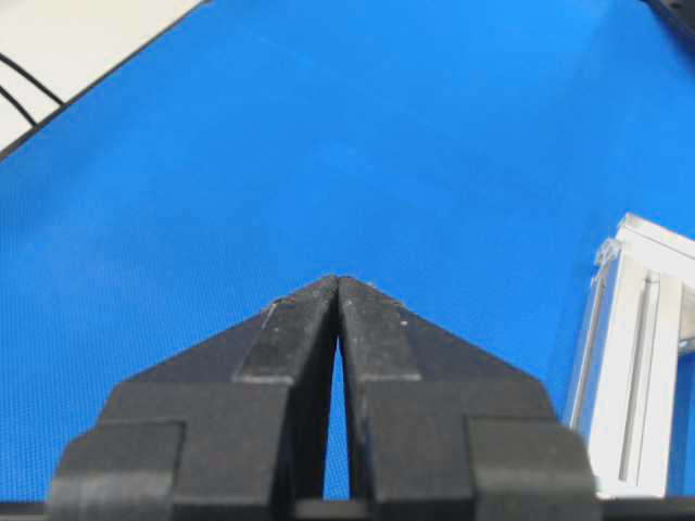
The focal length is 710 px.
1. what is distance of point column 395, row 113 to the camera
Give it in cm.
37.7 cm
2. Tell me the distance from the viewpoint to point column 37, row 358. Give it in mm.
243 mm
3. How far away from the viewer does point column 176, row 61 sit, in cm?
36.8 cm
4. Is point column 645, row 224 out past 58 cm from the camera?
no
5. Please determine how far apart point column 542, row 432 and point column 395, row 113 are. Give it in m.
0.322 m
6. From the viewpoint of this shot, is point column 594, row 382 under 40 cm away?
yes
